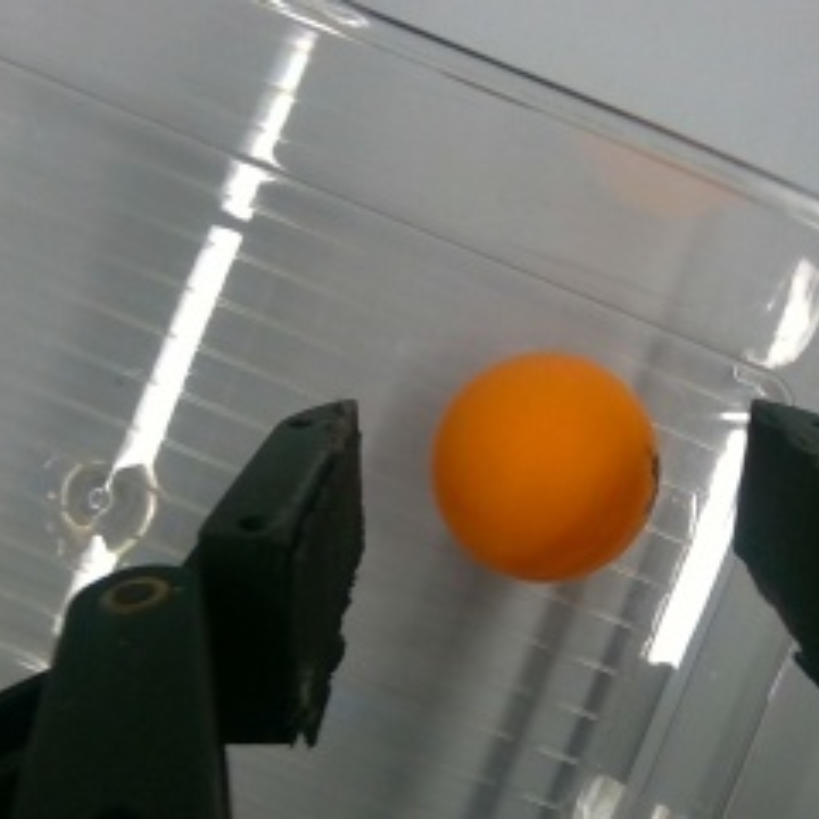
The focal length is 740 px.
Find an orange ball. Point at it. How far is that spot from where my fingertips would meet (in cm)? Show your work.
Where the fingertips would meet: pixel (551, 459), depth ≈ 11.4 cm
Orange ball: pixel (544, 465), depth ≈ 11.9 cm
Ahead = object depth - fingertip depth = 11.9 - 11.4 = 0.5 cm
Right of the fingertips ≈ -0.1 cm
Down from the fingertips ≈ 0.1 cm
Straight-line distance = sqrt(ahead^2 + right^2 + down^2) = sqrt(0.5^2 + (-0.1)^2 + 0.1^2) = 0.5 cm
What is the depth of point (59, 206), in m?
0.158
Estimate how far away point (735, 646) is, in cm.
16.5
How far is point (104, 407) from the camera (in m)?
0.159
